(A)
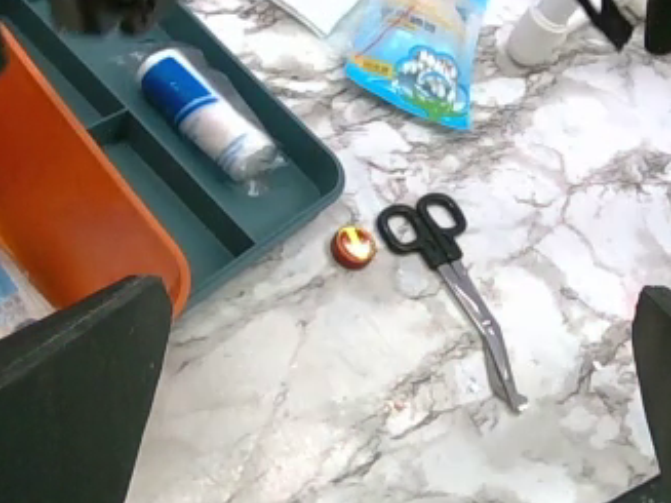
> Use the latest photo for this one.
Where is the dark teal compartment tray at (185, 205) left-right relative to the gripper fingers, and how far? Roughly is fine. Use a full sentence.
The side-to-side move that centers the gripper on the dark teal compartment tray at (185, 205) is 13 centimeters to the left.
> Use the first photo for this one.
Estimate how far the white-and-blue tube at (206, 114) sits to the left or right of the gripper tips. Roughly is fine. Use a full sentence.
Laterally, the white-and-blue tube at (206, 114) lies away from the gripper tips by 12 centimeters to the left.
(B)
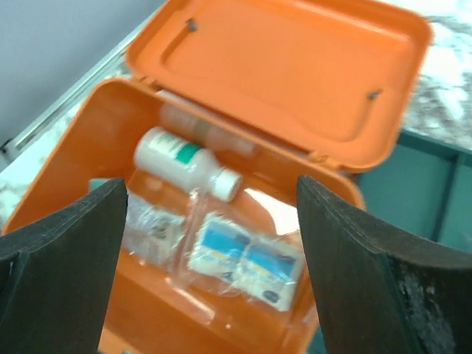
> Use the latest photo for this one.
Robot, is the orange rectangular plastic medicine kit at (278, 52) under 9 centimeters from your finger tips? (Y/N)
N.
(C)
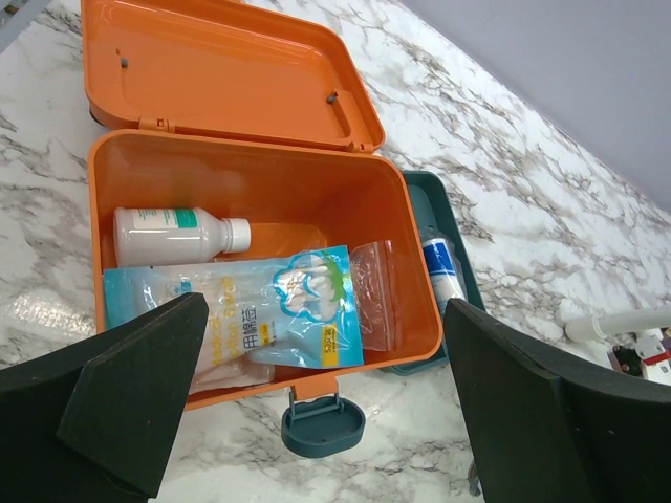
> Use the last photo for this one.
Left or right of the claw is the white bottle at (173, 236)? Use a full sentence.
In the photo, the white bottle at (173, 236) is found to the left of the gripper.
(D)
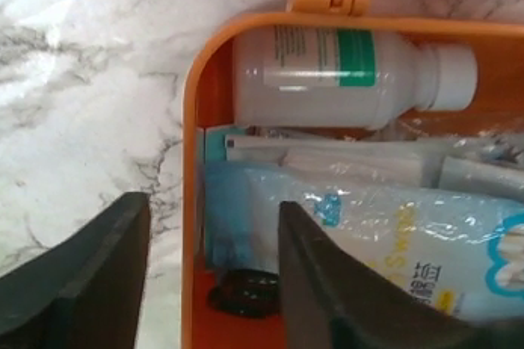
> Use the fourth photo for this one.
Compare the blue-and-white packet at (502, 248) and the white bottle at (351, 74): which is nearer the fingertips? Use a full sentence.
Among the blue-and-white packet at (502, 248) and the white bottle at (351, 74), the end effector's fingertips are closer to the white bottle.
